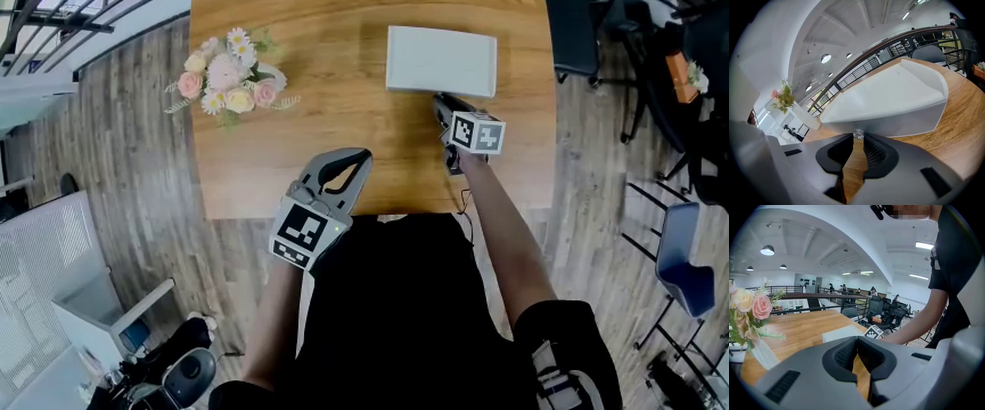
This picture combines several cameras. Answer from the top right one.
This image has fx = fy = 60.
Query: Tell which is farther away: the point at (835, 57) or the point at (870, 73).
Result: the point at (835, 57)
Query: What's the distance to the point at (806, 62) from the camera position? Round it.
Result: about 2.8 m
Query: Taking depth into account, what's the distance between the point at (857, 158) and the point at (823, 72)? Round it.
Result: about 6.2 m
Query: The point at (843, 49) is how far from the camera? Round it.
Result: about 4.0 m
